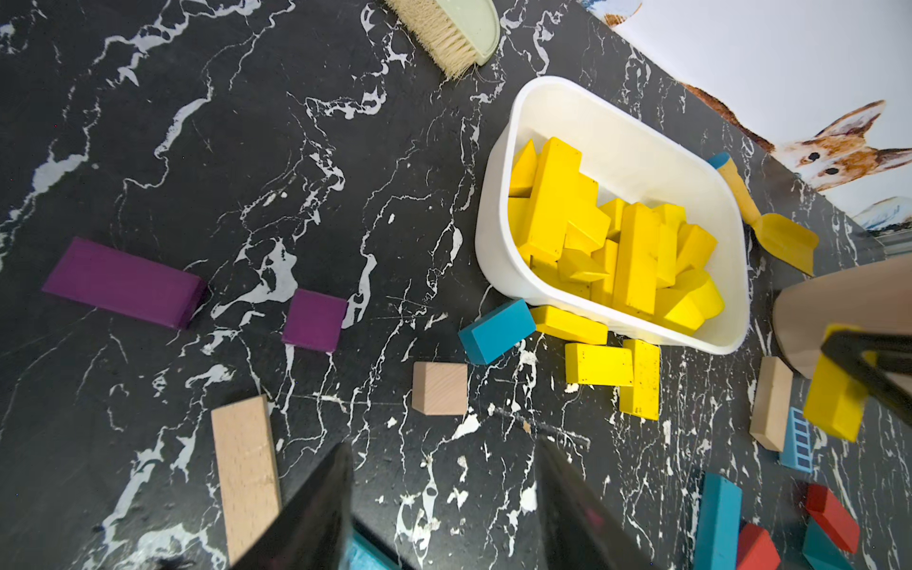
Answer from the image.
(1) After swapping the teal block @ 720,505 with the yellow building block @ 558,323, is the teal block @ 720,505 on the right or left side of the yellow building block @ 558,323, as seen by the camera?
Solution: left
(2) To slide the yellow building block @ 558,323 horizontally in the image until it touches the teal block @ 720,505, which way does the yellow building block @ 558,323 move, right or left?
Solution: right
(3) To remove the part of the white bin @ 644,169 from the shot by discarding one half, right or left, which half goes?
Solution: right
